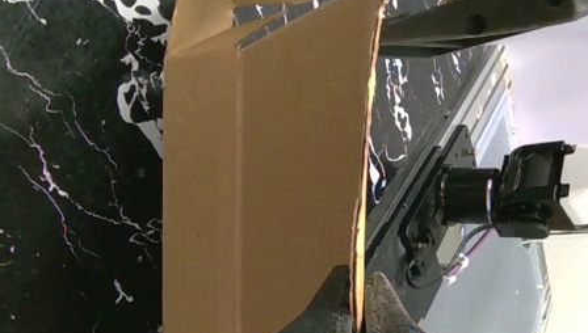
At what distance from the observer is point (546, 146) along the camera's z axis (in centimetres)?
53.4

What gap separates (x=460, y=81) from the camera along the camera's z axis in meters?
0.674

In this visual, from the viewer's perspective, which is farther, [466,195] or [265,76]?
[466,195]

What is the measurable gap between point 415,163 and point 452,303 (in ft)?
0.648

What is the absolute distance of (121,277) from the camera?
0.301 metres

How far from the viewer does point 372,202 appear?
1.669 feet

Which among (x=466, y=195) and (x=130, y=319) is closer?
(x=130, y=319)

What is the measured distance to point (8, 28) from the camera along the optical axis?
0.261 meters

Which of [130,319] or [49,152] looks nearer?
[49,152]

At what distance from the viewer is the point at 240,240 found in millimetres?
214

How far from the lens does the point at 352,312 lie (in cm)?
10.7

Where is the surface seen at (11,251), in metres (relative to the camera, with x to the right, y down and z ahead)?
(-0.121, 0.037, 0.258)

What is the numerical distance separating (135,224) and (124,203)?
0.044 ft

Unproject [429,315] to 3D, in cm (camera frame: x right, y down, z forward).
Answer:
(15.1, 16.5, 60.6)

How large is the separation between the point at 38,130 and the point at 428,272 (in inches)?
16.90

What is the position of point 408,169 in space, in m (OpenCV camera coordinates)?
(0.116, 0.003, 0.564)

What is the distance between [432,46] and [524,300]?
0.785 metres

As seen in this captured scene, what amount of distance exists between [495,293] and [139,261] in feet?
2.051

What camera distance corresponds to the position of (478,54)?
0.733m

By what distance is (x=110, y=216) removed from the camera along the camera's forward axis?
297 millimetres

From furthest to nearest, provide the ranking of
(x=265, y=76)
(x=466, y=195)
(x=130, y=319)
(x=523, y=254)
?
(x=523, y=254) → (x=466, y=195) → (x=130, y=319) → (x=265, y=76)

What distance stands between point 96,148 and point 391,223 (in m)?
0.317

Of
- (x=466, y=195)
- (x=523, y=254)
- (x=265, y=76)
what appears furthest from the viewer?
(x=523, y=254)
